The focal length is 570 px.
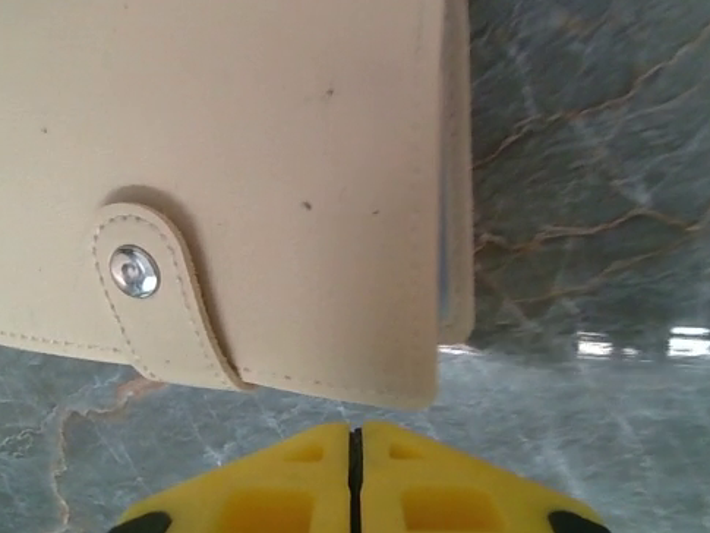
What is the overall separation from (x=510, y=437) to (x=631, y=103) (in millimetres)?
67

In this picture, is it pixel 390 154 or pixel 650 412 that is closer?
pixel 390 154

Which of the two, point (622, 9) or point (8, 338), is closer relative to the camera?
point (622, 9)

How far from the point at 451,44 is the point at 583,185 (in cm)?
3.3

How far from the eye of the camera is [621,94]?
0.09 metres

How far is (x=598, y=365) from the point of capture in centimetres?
10.5

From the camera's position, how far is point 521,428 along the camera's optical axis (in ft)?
0.38

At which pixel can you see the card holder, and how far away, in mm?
[198,157], 91 mm

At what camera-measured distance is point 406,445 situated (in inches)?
3.22

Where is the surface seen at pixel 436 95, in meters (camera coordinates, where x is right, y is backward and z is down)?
(0.011, -0.077, -0.023)

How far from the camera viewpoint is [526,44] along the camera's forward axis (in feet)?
0.29

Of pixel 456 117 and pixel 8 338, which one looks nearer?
pixel 456 117

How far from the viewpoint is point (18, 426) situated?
163 millimetres

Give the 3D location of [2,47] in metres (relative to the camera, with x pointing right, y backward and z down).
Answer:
(-0.062, -0.097, -0.038)

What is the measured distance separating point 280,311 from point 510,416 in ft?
0.17

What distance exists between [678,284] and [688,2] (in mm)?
44

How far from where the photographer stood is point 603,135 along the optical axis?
90 mm

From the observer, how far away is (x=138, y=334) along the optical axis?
0.355ft
